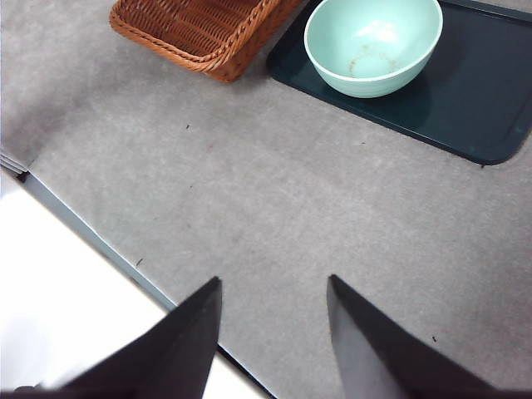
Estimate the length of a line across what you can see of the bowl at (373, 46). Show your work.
Physical size ≈ 11.0 cm
Edges: (305, 49), (434, 49)
Size in pixels = 434 - 305 = 129 px
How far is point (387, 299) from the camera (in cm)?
30.1
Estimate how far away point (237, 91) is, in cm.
42.9
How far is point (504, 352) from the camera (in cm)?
26.7
